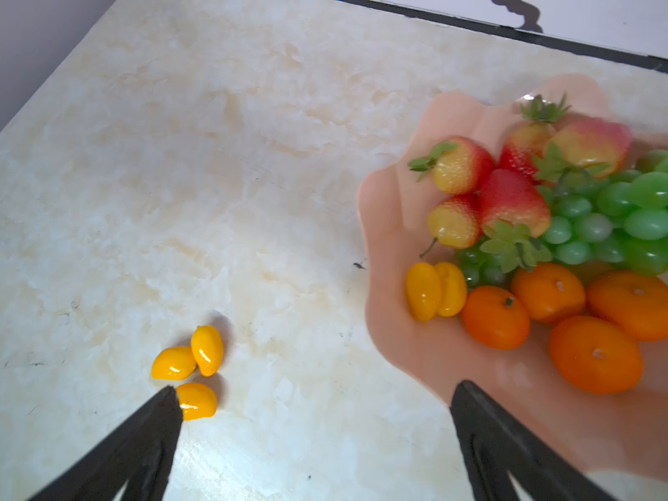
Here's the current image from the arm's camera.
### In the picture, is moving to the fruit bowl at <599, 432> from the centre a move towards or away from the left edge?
away from

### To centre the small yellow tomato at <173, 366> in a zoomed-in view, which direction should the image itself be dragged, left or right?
right

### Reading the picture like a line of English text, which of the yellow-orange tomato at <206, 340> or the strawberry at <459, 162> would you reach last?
the strawberry

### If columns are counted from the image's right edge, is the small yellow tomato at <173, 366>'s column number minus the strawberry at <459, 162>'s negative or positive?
positive

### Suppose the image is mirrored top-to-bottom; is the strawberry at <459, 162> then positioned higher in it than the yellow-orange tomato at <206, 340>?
no

